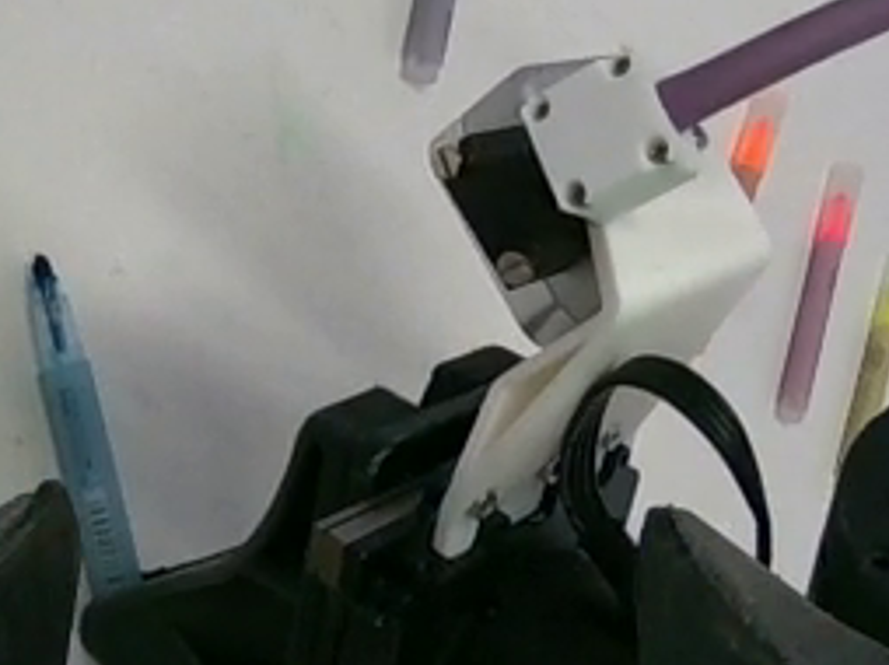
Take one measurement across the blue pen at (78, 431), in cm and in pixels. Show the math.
Actual span ≈ 7.8 cm
Endpoints: (36, 257), (117, 590)
Span in the image = √((117 − 36)² + (590 − 257)²) = 343 px
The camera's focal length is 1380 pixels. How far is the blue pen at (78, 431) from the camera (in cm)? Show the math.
Depth = focal length × actual span ÷ span in the image = 1380 × 7.8 ÷ 343 = 31.4 cm
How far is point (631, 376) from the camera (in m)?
0.213
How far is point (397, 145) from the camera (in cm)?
39.9
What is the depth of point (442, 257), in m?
0.410
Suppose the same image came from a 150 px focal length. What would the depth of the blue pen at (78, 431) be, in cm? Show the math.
Depth = focal length × actual span ÷ span in the image = 150 × 7.8 ÷ 343 = 3.4 cm
